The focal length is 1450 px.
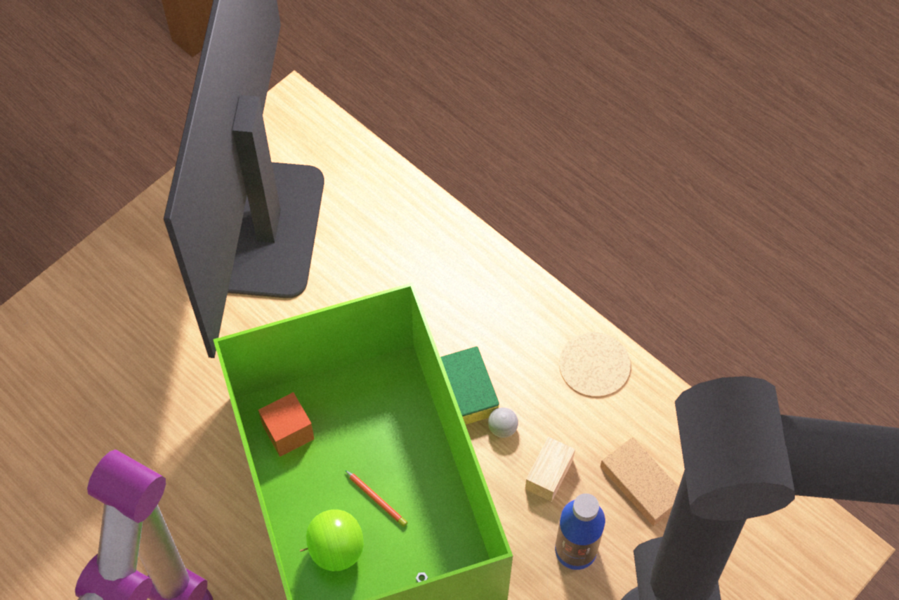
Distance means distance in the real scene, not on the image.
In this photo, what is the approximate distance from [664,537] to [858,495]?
0.243m

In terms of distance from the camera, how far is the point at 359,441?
1916mm

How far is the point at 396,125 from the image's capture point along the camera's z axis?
3023 mm

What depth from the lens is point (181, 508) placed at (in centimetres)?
187.5

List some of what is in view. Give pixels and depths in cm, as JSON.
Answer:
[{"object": "ball", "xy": [503, 422], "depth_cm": 189.1}, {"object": "sponge", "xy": [470, 384], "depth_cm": 192.0}]

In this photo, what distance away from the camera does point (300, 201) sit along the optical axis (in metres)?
2.088

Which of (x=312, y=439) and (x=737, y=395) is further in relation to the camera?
(x=312, y=439)

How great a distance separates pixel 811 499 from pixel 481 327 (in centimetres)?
49.4

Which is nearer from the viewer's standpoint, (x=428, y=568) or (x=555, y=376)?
(x=428, y=568)

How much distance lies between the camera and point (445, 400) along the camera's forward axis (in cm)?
182.2

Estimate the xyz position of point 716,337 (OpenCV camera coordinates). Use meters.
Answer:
(0.511, 0.072, 2.785)

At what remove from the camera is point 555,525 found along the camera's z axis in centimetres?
186.4

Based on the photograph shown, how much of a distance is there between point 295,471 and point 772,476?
32.66 inches

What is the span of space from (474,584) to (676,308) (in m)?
1.217

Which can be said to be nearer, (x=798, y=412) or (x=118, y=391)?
(x=118, y=391)

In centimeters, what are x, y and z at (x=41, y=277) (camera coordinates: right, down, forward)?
(-57.4, -3.2, 203.9)

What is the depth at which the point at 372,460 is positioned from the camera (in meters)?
1.903

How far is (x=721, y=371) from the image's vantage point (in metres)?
2.750
